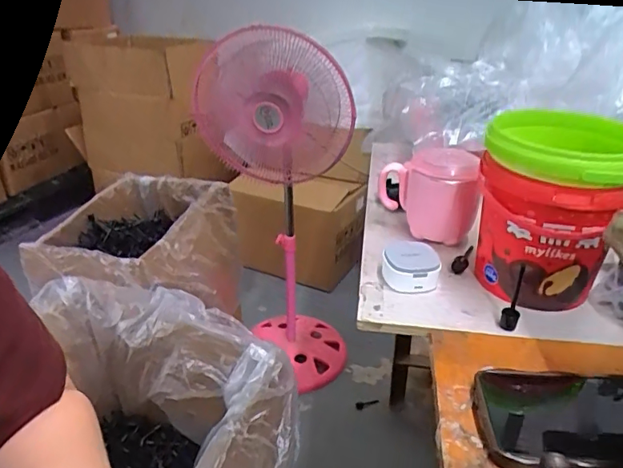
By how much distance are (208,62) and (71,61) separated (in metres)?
0.973

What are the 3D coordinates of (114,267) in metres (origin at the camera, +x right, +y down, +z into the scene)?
(-0.406, 0.069, 1.042)

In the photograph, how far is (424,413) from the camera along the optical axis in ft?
3.821

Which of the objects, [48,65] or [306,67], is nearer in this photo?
[306,67]

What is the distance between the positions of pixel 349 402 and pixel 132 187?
0.842 meters

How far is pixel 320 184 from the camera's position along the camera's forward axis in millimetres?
1754

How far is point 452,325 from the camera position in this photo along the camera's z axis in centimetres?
44.4

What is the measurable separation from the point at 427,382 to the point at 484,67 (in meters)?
0.869

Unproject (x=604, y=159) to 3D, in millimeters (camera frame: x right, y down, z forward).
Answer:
(219, -55, 378)

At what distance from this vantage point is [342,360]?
4.578 feet

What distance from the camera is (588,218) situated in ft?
1.320

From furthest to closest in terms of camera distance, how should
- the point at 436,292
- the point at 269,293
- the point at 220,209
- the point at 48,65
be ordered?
1. the point at 48,65
2. the point at 269,293
3. the point at 220,209
4. the point at 436,292

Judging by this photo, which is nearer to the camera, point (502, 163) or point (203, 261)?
point (502, 163)

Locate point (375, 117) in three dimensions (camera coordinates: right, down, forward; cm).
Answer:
(19.8, -36.2, 157.1)

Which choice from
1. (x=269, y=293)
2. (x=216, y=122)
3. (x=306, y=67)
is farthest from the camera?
(x=269, y=293)

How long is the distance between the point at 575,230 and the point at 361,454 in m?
0.866

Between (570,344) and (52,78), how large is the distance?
232.4 centimetres

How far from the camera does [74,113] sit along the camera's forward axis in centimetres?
218.2

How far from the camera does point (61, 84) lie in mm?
2147

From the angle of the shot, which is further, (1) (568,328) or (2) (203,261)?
(2) (203,261)

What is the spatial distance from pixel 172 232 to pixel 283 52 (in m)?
0.461

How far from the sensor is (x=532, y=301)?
461 millimetres

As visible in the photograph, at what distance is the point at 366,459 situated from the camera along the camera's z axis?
3.635ft
